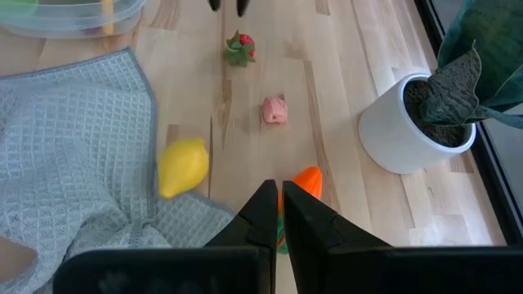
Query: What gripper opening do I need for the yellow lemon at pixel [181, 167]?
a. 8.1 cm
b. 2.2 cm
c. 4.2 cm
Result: c.
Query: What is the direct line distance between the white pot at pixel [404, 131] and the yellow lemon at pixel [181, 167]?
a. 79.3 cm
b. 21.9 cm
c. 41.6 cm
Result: b.
